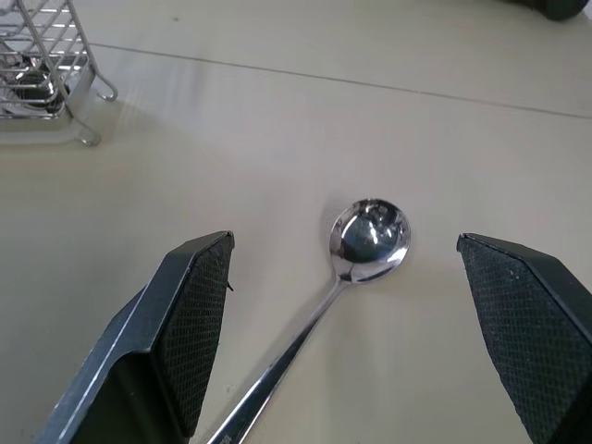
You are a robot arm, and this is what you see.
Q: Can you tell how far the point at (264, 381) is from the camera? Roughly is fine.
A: Around 16 centimeters.
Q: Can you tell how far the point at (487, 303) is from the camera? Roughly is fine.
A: Around 9 centimeters.
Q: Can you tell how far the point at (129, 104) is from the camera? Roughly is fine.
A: Around 27 centimeters.
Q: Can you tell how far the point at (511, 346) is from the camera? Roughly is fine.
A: Around 8 centimeters.
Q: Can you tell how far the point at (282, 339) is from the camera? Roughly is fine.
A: Around 17 centimeters.
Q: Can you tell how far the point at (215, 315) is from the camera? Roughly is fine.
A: Around 8 centimeters.
